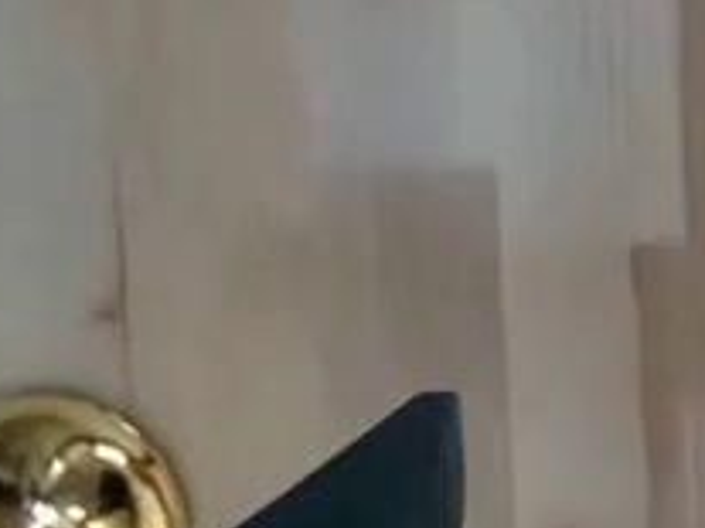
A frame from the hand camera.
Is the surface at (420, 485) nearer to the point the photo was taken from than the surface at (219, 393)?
yep
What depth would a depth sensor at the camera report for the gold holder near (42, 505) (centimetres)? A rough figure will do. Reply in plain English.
The camera sees the gold holder near (42, 505) at a depth of 28 cm.
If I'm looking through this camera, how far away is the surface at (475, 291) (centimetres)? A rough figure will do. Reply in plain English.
The camera is separated from the surface at (475, 291) by 26 cm.
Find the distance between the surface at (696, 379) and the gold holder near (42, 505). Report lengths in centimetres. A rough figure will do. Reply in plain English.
From the surface at (696, 379) to the gold holder near (42, 505) it is 15 cm.
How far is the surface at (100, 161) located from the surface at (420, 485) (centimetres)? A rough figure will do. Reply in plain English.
The distance from the surface at (100, 161) to the surface at (420, 485) is 20 cm.
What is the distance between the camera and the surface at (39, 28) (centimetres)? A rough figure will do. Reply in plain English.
Relative to the camera, the surface at (39, 28) sits at a depth of 28 cm.
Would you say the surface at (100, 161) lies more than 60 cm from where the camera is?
nope
